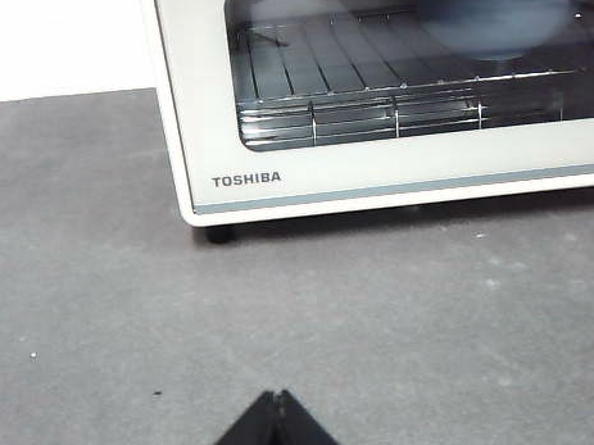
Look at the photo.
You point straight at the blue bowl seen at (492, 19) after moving 11.6cm to the right and 9.8cm up.
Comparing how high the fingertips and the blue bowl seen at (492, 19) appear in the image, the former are lower.
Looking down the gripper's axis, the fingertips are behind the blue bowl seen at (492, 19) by 22.8cm.
